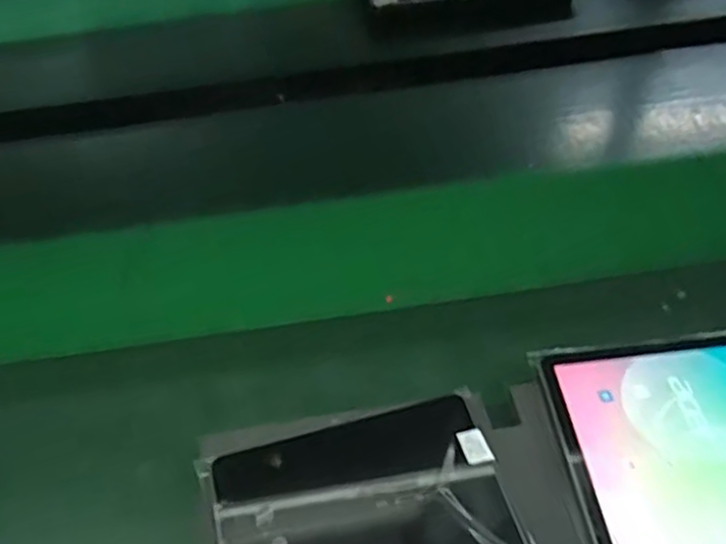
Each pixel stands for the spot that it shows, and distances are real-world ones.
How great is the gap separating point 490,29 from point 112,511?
0.715m

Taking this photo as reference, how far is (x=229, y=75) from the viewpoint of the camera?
1051mm

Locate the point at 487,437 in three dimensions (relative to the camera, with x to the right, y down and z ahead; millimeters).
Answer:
(77, 104, 435)

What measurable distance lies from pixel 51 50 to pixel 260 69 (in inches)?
12.84

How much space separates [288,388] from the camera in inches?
18.66

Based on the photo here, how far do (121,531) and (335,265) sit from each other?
455mm

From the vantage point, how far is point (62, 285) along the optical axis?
0.746 meters

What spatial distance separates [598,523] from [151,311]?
0.556 metres

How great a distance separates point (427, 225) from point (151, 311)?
0.336 metres

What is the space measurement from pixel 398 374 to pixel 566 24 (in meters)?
0.585

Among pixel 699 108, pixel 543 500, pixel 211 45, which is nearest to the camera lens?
pixel 543 500

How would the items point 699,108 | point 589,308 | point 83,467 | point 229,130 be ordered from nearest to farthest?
point 83,467, point 589,308, point 699,108, point 229,130

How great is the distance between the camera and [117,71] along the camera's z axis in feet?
3.475

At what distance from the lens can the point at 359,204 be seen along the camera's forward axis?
83.1cm

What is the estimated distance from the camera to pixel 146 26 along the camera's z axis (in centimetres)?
101.8

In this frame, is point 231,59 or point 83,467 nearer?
point 83,467

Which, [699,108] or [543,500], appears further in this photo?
[699,108]

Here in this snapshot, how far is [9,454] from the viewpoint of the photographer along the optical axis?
1.525 feet

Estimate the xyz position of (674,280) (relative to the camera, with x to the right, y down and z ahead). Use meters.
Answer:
(0.238, 0.007, 0.539)

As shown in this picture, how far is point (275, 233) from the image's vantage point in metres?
0.833

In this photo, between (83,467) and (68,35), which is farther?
(68,35)

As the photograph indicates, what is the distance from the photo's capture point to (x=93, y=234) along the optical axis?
0.767 metres

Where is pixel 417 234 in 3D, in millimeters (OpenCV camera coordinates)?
(63, -44, 820)
